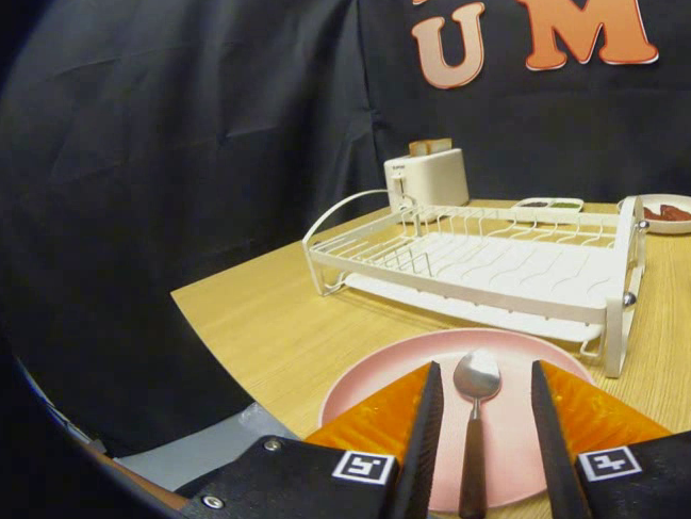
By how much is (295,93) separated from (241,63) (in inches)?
8.98

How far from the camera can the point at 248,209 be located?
103.7cm

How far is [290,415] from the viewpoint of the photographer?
28.9cm

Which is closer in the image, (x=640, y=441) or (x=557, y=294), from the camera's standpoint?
(x=640, y=441)

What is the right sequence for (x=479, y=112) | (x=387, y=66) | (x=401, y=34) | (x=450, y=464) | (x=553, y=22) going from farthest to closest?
(x=387, y=66)
(x=401, y=34)
(x=479, y=112)
(x=553, y=22)
(x=450, y=464)

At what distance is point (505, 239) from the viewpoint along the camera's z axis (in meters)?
0.488

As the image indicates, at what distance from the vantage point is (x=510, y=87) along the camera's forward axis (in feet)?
2.366

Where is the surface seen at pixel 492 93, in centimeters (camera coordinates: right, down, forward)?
(35.9, -51.1, 76.9)

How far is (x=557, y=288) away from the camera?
32.6cm

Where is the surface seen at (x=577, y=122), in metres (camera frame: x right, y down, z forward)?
(0.521, -0.375, 0.621)

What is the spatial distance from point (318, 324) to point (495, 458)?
279 millimetres

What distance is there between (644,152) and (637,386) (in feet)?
2.219

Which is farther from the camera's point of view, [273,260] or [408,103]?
[408,103]

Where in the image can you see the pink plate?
[371,387]

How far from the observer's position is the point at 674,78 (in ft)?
1.266

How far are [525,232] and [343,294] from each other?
1.078ft

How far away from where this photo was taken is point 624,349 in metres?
0.200

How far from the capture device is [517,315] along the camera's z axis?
0.978 ft
